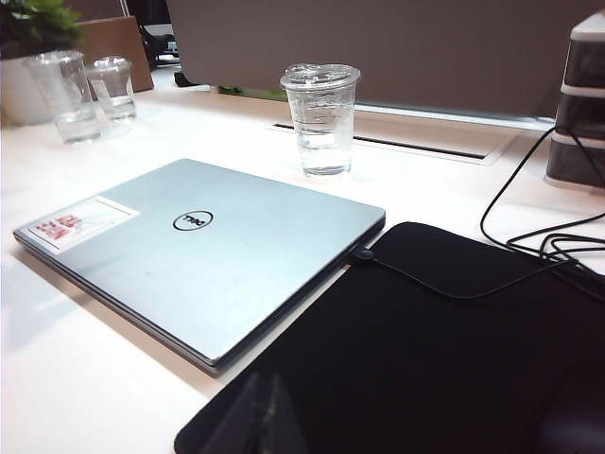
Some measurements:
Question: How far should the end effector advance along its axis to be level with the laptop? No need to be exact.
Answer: approx. 10 in

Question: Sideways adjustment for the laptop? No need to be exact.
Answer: left 4 in

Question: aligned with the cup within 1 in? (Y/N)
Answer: N

